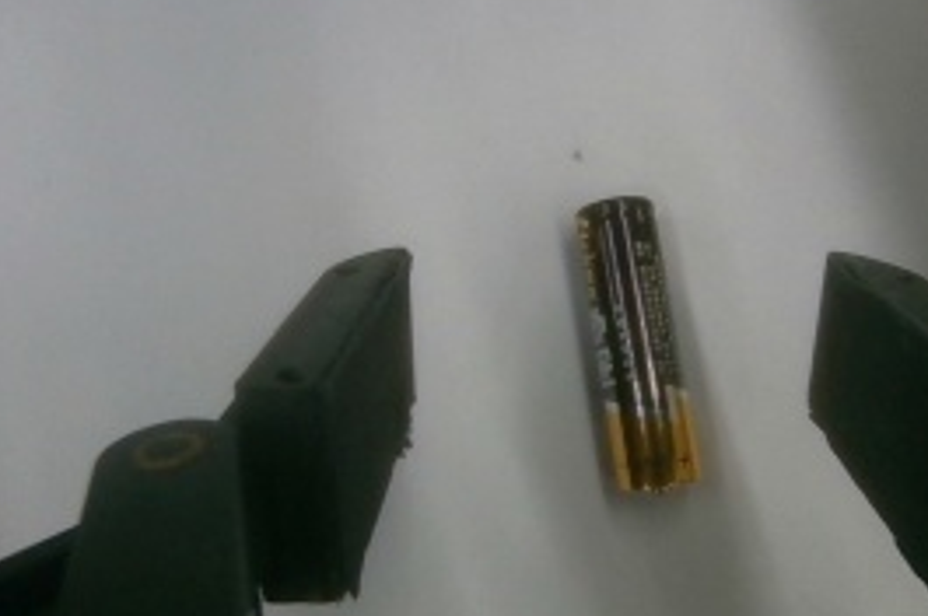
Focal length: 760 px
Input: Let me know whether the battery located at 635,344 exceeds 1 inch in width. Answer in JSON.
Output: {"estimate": false}
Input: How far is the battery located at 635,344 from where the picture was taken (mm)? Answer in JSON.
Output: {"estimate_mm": 124}
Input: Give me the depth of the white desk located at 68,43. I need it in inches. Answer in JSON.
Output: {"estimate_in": 5.8}
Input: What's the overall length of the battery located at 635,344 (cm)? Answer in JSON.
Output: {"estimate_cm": 4.8}
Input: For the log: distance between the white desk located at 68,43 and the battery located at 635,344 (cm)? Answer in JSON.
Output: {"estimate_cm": 12.2}
